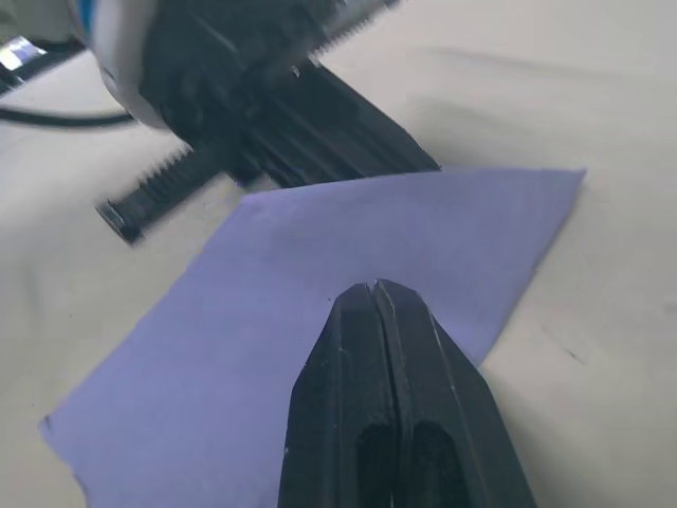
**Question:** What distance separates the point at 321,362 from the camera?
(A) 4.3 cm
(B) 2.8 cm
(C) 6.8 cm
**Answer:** (C)

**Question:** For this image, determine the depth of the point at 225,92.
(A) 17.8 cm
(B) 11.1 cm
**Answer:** (B)

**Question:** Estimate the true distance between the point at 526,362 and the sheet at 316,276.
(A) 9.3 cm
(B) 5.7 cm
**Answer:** (B)

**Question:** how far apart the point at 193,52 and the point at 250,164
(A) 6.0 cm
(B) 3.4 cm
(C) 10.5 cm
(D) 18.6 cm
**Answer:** (B)

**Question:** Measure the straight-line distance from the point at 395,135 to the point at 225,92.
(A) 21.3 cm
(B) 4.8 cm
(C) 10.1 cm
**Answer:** (B)

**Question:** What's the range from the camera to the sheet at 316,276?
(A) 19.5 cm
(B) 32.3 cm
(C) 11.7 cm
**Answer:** (C)

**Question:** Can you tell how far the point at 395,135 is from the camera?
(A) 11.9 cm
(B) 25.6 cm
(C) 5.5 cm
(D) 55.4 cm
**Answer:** (A)

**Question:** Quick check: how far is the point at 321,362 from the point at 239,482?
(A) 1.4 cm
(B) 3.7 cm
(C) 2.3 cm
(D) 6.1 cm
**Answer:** (B)

